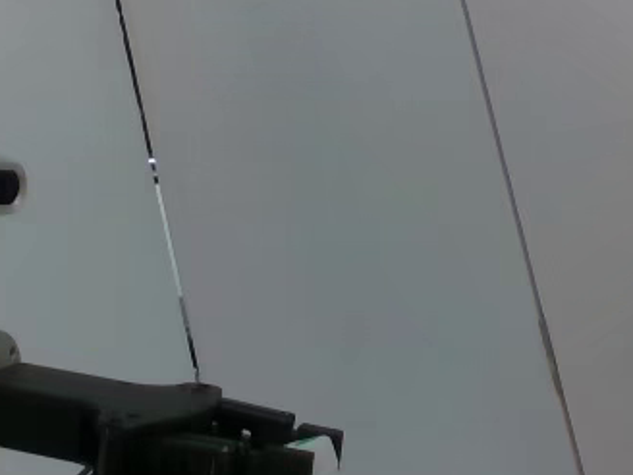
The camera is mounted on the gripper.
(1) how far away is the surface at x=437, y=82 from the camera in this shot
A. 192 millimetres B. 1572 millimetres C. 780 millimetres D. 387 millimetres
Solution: C
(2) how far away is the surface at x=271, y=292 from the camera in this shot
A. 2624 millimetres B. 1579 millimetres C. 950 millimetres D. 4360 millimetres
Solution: C
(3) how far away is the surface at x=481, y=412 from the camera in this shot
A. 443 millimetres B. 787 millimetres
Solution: B
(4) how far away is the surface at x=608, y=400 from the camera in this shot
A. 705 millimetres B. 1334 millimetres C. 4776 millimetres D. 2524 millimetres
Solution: A
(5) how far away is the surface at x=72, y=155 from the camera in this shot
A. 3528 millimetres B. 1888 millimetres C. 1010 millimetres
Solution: C
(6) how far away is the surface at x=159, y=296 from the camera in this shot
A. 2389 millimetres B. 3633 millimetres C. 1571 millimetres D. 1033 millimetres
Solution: D
